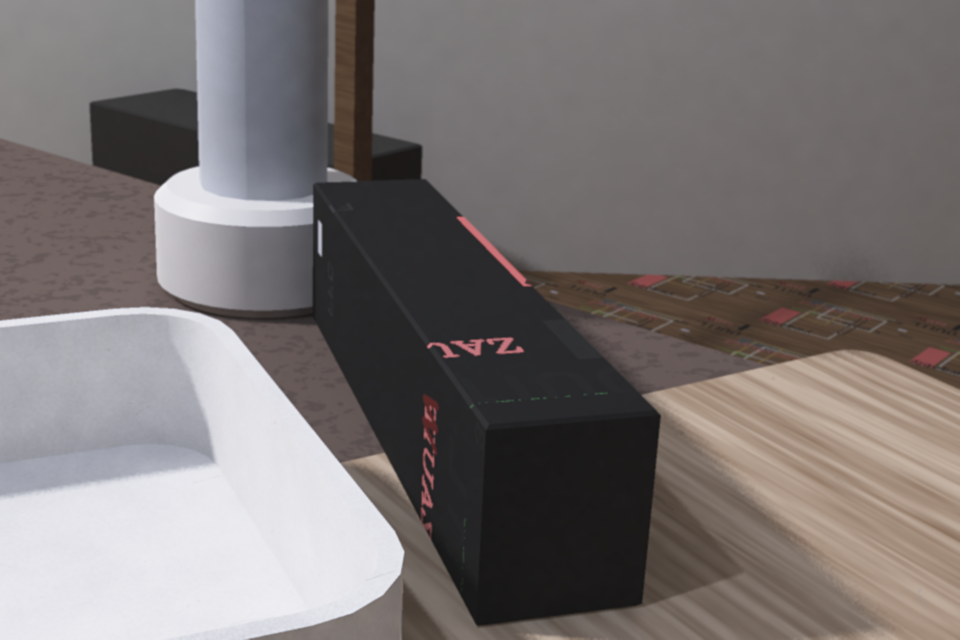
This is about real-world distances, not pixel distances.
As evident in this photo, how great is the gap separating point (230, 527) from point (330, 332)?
0.113 m

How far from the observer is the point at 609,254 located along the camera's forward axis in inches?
117.29

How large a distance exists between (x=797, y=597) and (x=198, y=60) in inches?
9.86

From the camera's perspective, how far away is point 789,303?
286.2 centimetres

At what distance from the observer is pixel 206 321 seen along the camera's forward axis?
12.88 inches

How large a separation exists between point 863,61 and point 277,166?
2610mm

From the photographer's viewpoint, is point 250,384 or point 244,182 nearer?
point 250,384

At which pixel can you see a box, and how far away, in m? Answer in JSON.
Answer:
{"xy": [485, 405], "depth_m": 0.271}

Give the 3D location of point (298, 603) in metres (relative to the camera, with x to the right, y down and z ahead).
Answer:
(-0.036, 0.056, 0.278)

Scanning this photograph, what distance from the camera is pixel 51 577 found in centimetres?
28.2

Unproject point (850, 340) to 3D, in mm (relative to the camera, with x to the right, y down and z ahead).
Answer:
(710, 39, 2675)

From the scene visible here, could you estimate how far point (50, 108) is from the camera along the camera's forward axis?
282.9 cm

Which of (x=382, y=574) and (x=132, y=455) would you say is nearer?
(x=382, y=574)

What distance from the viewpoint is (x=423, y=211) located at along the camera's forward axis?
1.303ft

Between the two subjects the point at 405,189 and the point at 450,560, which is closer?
the point at 450,560

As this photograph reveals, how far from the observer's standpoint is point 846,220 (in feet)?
9.748

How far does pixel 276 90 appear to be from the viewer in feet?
1.389
